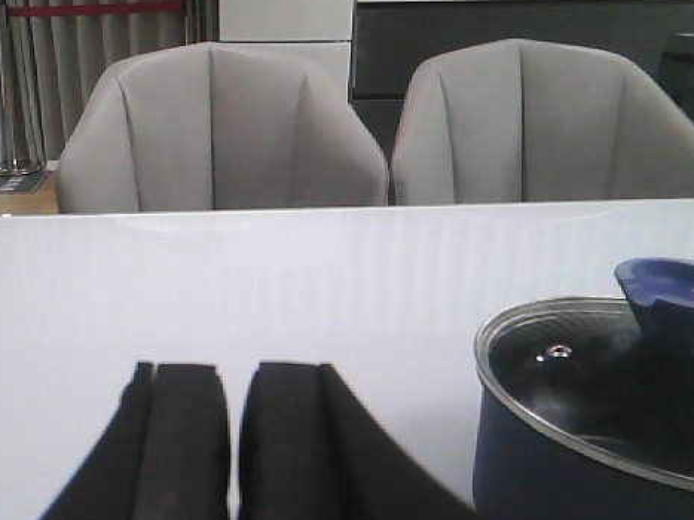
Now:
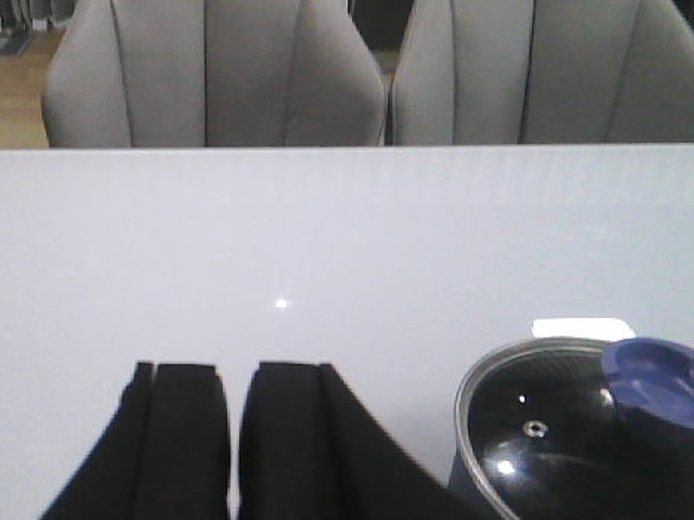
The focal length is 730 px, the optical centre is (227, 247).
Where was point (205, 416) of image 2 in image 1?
on the gripper
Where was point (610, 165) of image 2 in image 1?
[612, 214]
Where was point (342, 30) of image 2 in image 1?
[342, 114]
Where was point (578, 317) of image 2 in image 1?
hidden
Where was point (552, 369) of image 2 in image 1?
[571, 323]
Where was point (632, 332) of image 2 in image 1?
hidden
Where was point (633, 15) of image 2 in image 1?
[619, 94]
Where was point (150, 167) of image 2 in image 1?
[160, 226]
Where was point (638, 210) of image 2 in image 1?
[646, 246]
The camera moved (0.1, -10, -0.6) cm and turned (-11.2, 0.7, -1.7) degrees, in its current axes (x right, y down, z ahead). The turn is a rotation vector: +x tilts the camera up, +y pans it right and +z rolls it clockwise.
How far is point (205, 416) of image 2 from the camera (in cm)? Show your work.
Match in image 1: it moves with the camera, so can't triangulate
Depth by eye ≈ 10.2 cm
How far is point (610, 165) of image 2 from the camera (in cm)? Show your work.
Match in image 1: (612, 214)
Lens distortion: small
Without the rotation = (612, 214) rotated by (11.2, -0.7, 1.7) degrees = (614, 80)
Disparity in y = 80 − 165 = -85 px
Pixels from centre = 80 − 247 = -167 px
Depth = (focal length × move down − pixels from centre × move ahead) ÷ disparity = (730 × (-10) − (-167) × (-0.6)) ÷ (-85) = (-7300 − 100.2) ÷ (-85) = -7400.2 ÷ (-85) = 87.1 cm
